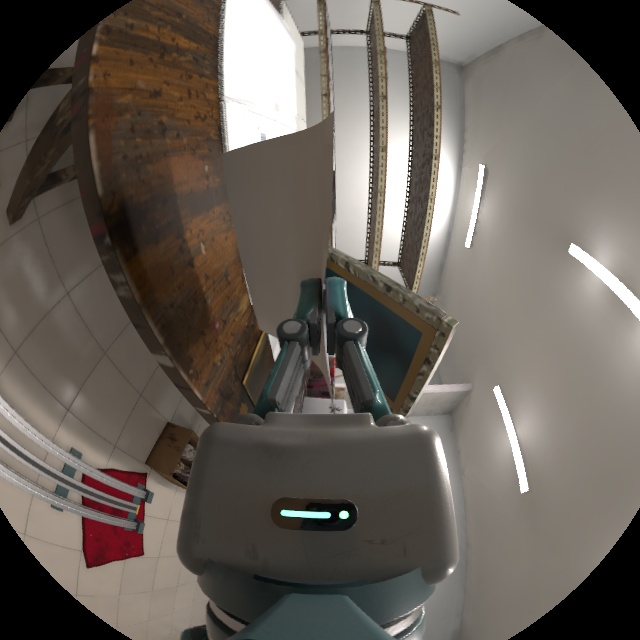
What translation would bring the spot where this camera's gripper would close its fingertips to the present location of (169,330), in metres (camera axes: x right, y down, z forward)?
(-0.147, 0.019, 0.045)

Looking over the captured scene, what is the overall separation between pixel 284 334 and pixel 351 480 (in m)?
0.069

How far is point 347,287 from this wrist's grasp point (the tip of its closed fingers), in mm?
640

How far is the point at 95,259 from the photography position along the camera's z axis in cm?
53.6

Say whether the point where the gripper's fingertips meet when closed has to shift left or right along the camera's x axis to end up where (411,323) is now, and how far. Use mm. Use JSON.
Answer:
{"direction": "right", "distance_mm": 241}

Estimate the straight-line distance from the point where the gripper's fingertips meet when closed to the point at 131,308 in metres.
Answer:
0.164

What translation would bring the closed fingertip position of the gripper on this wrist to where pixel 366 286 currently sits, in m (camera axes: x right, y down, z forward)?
(0.140, -0.094, 0.534)

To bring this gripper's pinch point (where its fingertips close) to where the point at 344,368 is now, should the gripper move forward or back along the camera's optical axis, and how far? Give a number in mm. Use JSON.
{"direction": "back", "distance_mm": 34}

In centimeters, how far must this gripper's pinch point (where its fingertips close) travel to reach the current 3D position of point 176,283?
15.5

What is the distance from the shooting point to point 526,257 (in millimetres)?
1402

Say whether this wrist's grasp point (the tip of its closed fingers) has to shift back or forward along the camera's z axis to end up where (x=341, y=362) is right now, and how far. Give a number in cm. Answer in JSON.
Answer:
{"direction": "back", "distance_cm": 2.7}

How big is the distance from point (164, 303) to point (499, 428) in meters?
2.734

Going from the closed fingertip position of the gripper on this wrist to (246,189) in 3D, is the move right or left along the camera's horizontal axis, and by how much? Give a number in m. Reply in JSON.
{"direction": "left", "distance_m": 0.063}

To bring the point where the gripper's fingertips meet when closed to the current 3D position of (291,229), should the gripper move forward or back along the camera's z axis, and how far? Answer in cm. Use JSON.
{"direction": "forward", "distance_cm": 1.9}

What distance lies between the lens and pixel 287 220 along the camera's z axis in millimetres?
153

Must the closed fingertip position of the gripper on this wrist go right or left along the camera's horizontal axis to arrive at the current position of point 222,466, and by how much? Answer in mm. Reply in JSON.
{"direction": "left", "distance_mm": 27}

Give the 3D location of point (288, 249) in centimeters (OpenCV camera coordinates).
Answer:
(-2.5, -5.6, 17.0)

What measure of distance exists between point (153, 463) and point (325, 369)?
3.994 ft

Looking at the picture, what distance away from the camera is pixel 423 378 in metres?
0.586

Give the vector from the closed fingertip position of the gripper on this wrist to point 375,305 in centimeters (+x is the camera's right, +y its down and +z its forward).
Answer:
(16.7, -3.6, 53.0)
